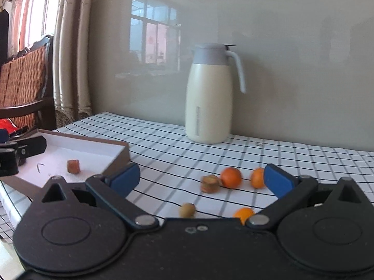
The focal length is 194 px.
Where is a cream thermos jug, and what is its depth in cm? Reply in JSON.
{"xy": [210, 96], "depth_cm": 49.8}
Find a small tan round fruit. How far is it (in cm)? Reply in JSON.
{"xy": [188, 210], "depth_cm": 26.1}
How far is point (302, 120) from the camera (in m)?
0.54
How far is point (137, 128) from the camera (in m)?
0.62
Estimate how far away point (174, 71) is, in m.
0.65
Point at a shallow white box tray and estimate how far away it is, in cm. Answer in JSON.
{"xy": [109, 148], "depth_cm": 41.4}
